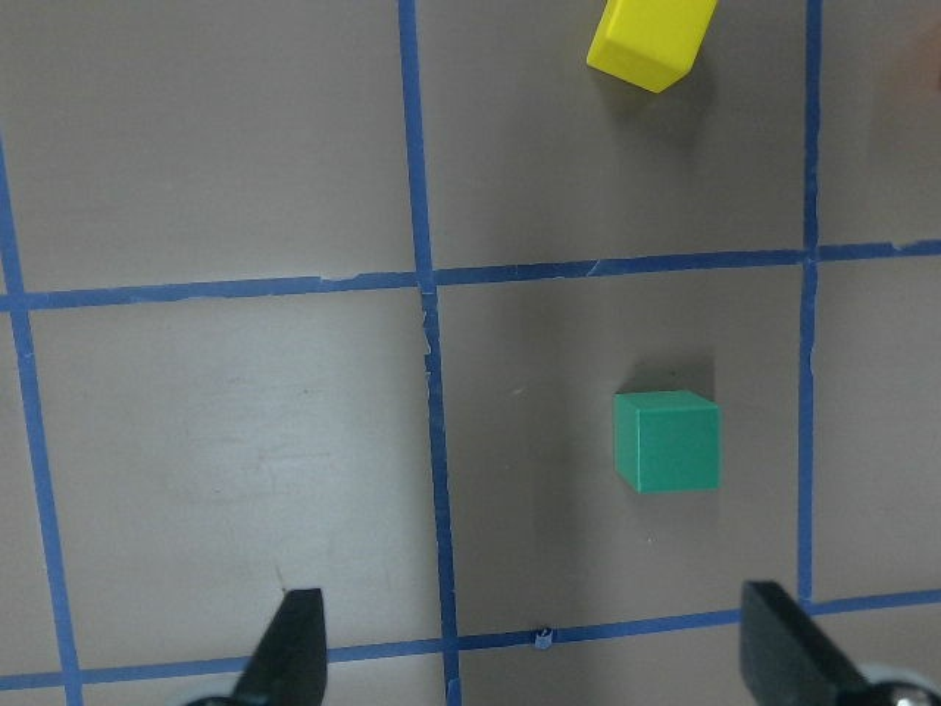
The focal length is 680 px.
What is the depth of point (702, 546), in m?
0.452
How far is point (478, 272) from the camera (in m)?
0.416
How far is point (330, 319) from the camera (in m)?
0.413
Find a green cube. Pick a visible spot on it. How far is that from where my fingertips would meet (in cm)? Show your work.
Where the fingertips would meet: pixel (527, 600), depth ≈ 16.0 cm
Green cube: pixel (668, 433), depth ≈ 38.6 cm
Ahead = object depth - fingertip depth = 38.6 - 16.0 = 22.6 cm
Right of the fingertips ≈ 9.7 cm
Down from the fingertips ≈ -1.4 cm
Distance = √(ahead² + right² + down²) = √(22.6² + 9.7² + (-1.4)²) = 24.6 cm
